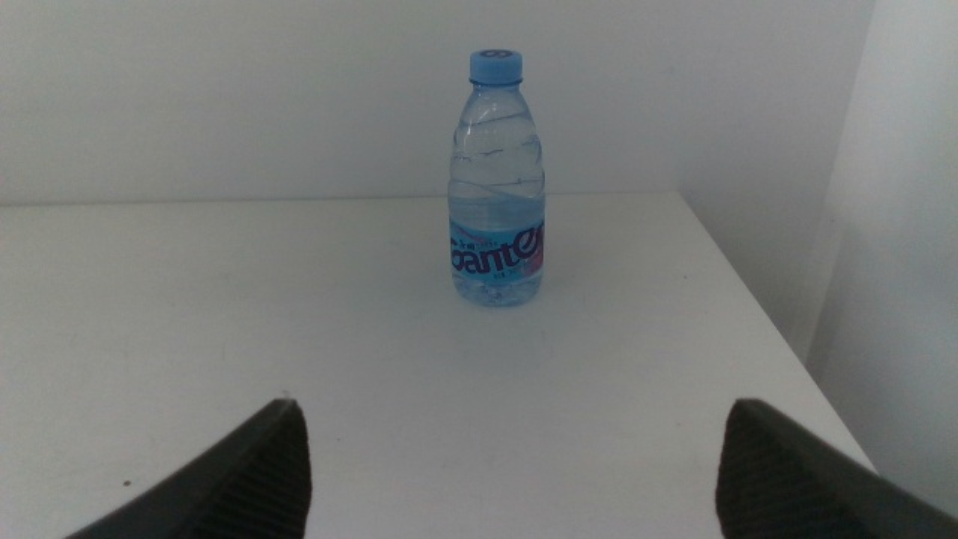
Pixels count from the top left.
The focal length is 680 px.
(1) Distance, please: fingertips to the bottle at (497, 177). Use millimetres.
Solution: 311
